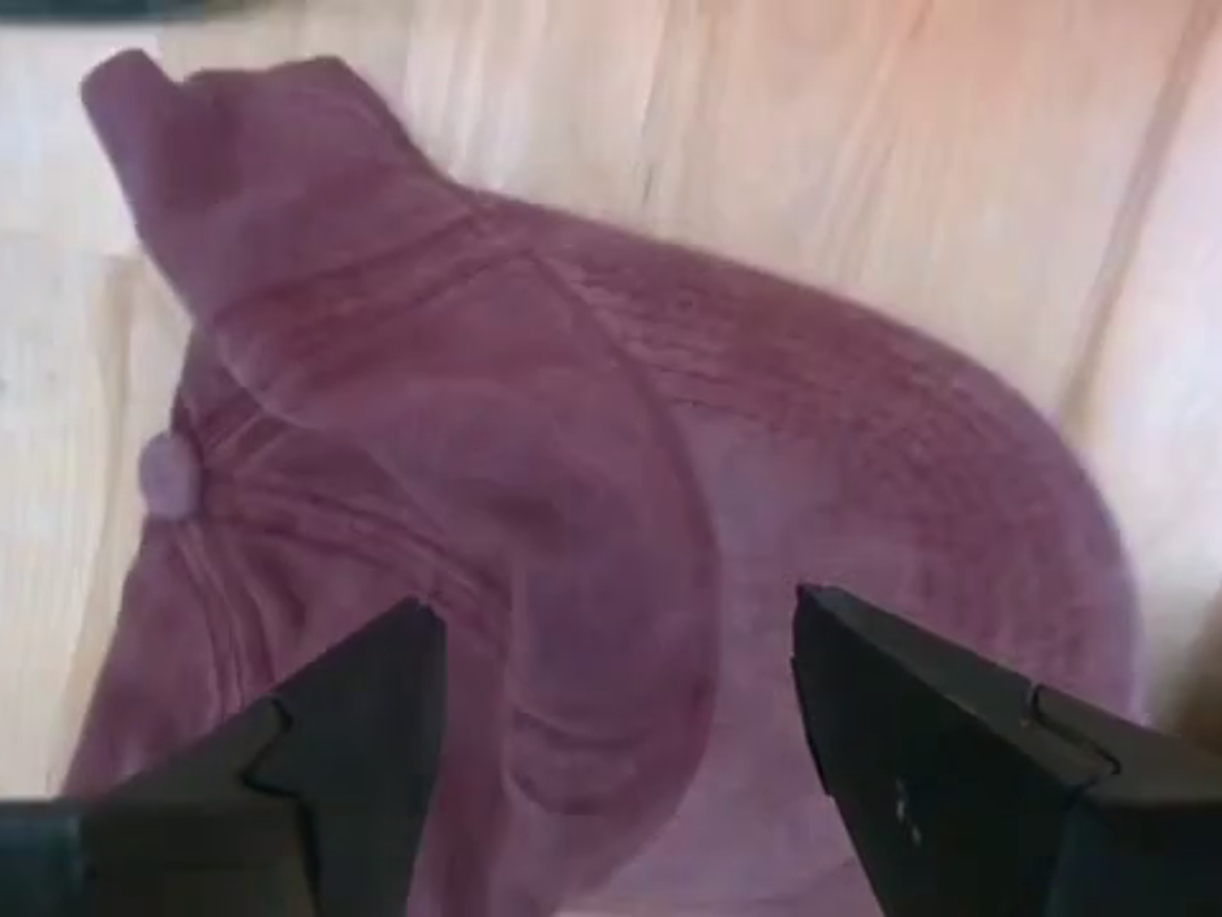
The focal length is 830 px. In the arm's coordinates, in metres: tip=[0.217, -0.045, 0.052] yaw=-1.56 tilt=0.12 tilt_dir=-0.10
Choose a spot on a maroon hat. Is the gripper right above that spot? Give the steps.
Maroon hat: at (604, 561)
Spot straight below the gripper: (584, 497)
Offset right in the image ≈ 0.004 m
Offset up in the image ≈ -0.014 m
Image right, in the arm's axes = (cos(yaw), sin(yaw)) = (cos(-1.56), sin(-1.56)) = (0.011, -1.000)
Image up, in the arm's axes = (-sin(yaw), cos(yaw)) = (1.000, 0.011)
Move = offset right × image right + offset up × image up = 0.004 × (0.011, -1.000) + (-0.014) × (1.000, 0.011) = (-0.014, -0.004) m
Goal = tip + move = (0.217, -0.045) + (-0.014, -0.004) = (0.203, -0.049) m
Length of the move = √((-0.014)² + (-0.004)²) = 0.015 m
Lined up (within 0.02 m)? 0.015 < 0.02, so yes
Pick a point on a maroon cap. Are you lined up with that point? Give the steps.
Maroon cap: at (581, 510)
Spot straight below the gripper: (584, 497)
Offset right in the image ≈ 0.000 m
Offset up in the image ≈ -0.003 m
Image right, in the arm's axes = (cos(yaw), sin(yaw)) = (cos(-1.56), sin(-1.56)) = (0.011, -1.000)
Image up, in the arm's axes = (-sin(yaw), cos(yaw)) = (1.000, 0.011)
Move = offset right × image right + offset up × image up = 0.000 × (0.011, -1.000) + (-0.003) × (1.000, 0.011) = (-0.003, 0.000) m
Goal = tip + move = (0.217, -0.045) + (-0.003, 0.000) = (0.214, -0.045) m
Length of the move = √((-0.003)² + 0.000²) = 0.003 m
Lined up (within 0.02 m)? 0.003 < 0.02, so yes
